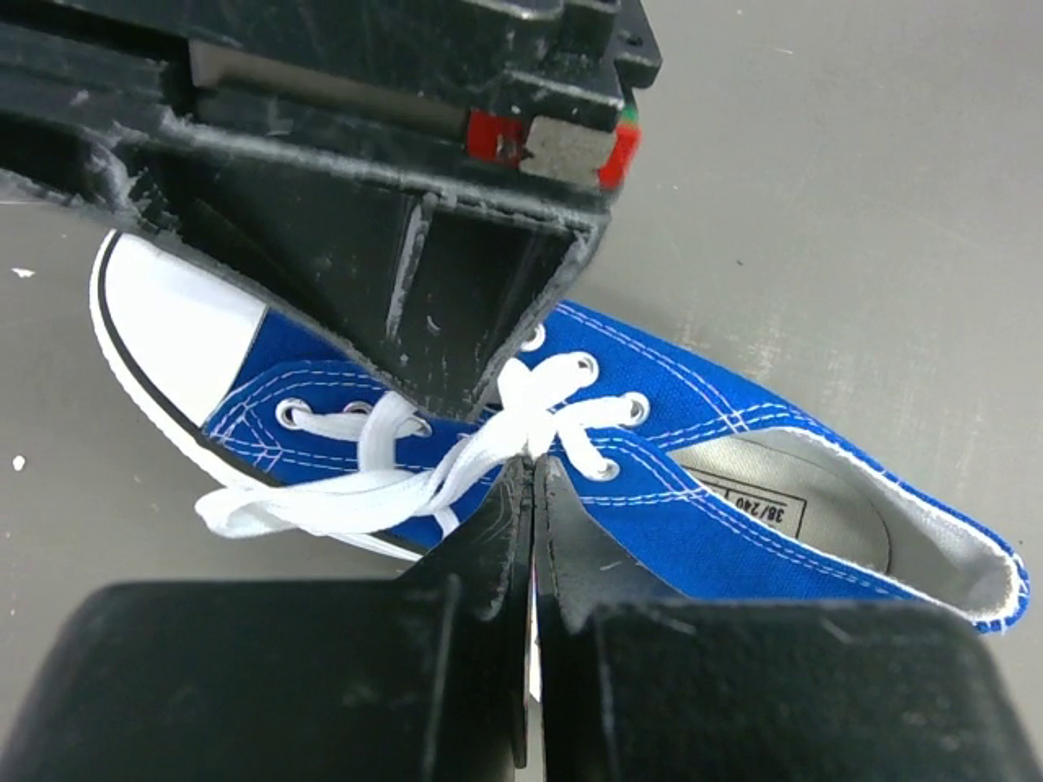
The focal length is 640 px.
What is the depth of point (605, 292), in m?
0.23
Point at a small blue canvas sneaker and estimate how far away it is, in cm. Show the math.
Pixel: (708, 497)
Opposite edges: (116, 376), (942, 503)
Size in pixels = sqrt((942 - 116)^2 + (503 - 376)^2) = 836 px
Actual size ≈ 21.6 cm
Distance from the camera = focal length * actual size / size in pixels = 640 * 21.6 / 836 = 16.5 cm
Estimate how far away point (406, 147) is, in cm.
7.1
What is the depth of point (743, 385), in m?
0.16
